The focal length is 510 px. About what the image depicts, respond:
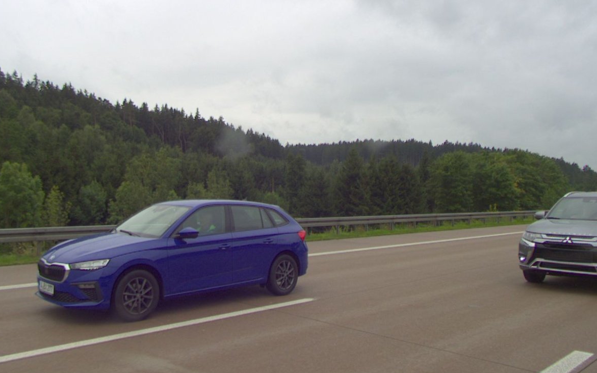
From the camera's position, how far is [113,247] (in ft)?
21.3

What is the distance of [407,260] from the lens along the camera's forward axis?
12549mm

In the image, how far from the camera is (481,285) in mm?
9098

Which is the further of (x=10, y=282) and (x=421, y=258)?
(x=421, y=258)

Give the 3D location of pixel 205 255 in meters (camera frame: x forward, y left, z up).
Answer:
(6.76, 1.27, -0.90)

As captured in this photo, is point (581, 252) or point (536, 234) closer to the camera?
point (581, 252)

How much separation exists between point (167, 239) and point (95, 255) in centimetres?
106

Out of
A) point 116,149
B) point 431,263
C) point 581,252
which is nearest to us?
point 581,252

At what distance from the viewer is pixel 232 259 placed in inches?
280

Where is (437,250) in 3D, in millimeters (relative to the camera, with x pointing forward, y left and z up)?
(14914, -3824, -1729)

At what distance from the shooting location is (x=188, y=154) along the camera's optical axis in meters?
66.5

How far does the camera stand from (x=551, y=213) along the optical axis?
35.5ft

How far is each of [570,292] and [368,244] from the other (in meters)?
7.88

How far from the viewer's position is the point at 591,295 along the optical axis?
8.40 m

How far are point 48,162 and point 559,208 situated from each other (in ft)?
146

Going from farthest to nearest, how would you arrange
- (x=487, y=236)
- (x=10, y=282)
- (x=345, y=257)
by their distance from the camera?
(x=487, y=236)
(x=345, y=257)
(x=10, y=282)

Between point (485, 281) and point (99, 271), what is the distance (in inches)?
265

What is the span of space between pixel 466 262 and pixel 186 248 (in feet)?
25.7

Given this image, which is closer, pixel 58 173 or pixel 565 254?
pixel 565 254

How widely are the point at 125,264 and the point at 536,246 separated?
23.1 feet

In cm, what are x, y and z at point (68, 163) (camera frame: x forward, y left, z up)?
(4690, 2247, 218)

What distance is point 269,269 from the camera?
7653 millimetres

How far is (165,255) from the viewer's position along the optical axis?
633 centimetres
